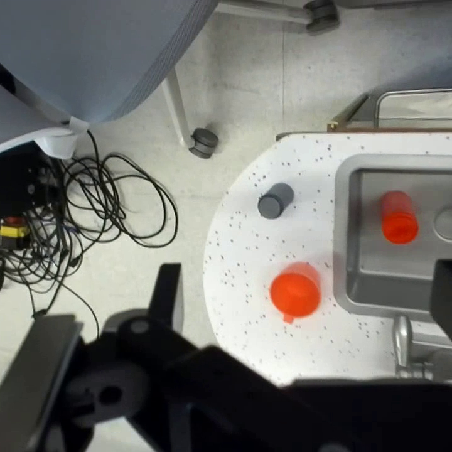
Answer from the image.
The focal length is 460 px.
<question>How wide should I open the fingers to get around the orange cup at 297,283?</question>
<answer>about 5.8 centimeters</answer>
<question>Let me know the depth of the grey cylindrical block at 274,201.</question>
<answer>about 47.3 centimeters</answer>
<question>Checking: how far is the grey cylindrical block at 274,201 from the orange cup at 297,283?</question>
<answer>about 9.0 centimeters</answer>
